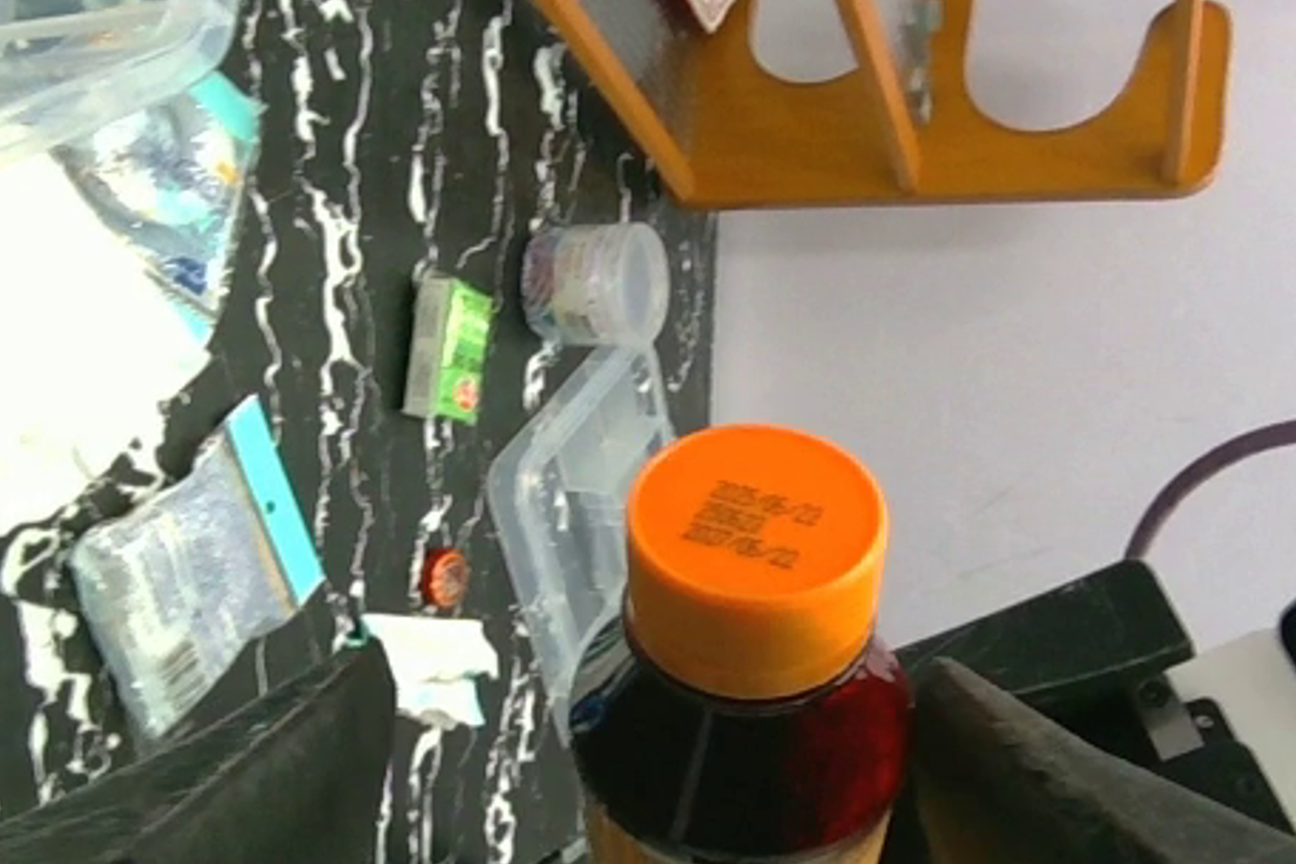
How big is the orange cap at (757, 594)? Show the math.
Real span ≈ 3.1 cm
Opposite edges: (757, 427), (757, 697)
Span in pixels = 697 − 427 = 270 px
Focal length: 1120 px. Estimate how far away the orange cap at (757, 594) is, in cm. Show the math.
Depth = focal length × real span / span in pixels = 1120 × 3.1 / 270 = 12.9 cm
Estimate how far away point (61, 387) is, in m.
0.303
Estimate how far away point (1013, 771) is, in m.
0.099
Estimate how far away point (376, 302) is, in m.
0.447
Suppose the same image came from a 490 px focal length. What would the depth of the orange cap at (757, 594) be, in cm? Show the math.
Depth = focal length × real span / span in pixels = 490 × 3.1 / 270 = 5.6 cm
